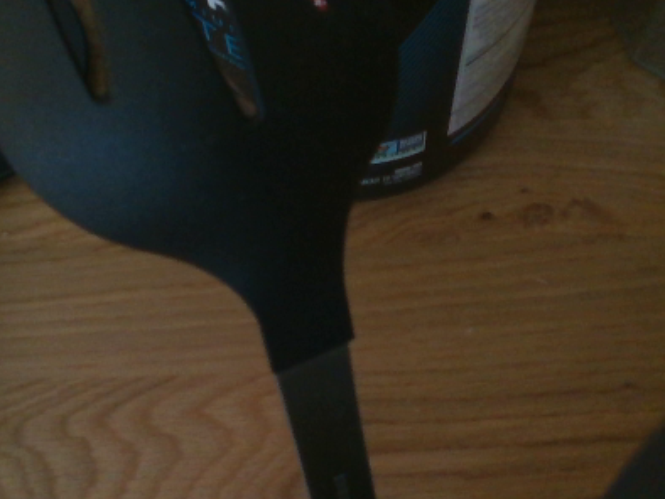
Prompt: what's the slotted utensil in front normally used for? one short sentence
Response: It's used for lifting, turning or serving food while cooking.

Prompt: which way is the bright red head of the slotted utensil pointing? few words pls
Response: The head is black, not red; it points up.

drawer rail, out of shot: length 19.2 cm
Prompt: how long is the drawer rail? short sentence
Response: The drawer rail is 19.2 cm long.

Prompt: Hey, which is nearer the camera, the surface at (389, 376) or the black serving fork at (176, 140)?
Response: The nearer one is the black serving fork at (176, 140).

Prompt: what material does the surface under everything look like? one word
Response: Wood

